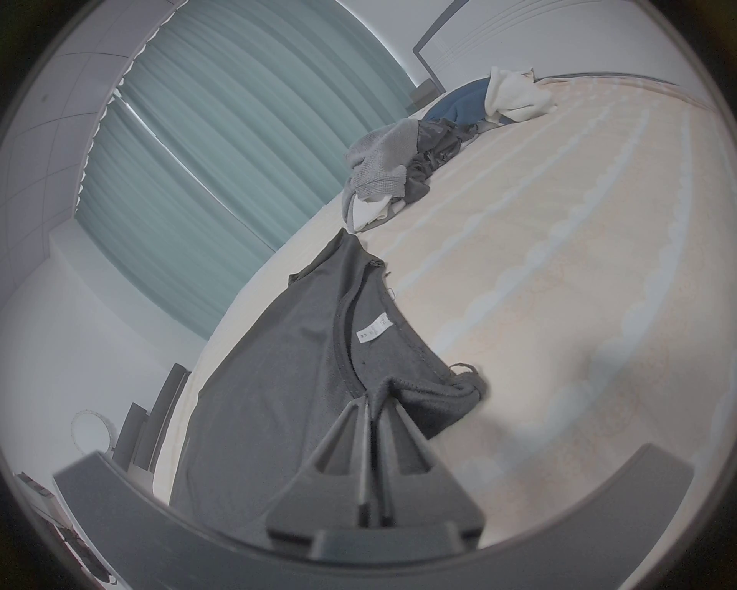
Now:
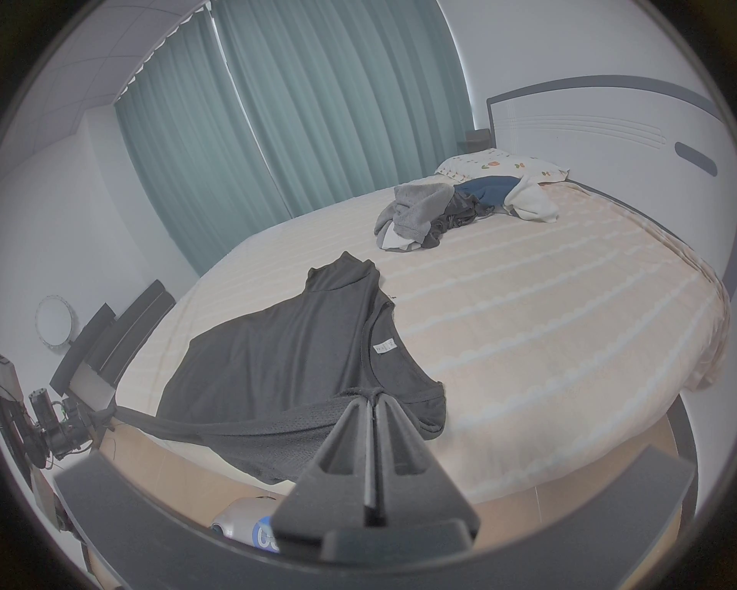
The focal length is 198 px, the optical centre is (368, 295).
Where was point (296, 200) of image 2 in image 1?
[273, 234]
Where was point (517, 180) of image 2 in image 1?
[487, 79]
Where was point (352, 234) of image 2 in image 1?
[327, 235]
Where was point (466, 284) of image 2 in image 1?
[503, 212]
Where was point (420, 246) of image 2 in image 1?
[405, 201]
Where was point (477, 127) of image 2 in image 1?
[417, 83]
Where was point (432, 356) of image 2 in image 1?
[515, 393]
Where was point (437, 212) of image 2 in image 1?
[408, 153]
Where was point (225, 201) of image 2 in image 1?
[208, 264]
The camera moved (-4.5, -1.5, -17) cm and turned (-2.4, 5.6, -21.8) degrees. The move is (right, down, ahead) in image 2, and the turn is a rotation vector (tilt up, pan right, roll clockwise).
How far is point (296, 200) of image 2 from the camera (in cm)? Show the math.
Match in image 1: (273, 234)
Lens distortion: too large to triangulate
Depth ≈ 159.8 cm
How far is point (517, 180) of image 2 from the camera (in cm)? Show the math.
Match in image 1: (487, 79)
Lens distortion: too large to triangulate
Depth ≈ 41.5 cm
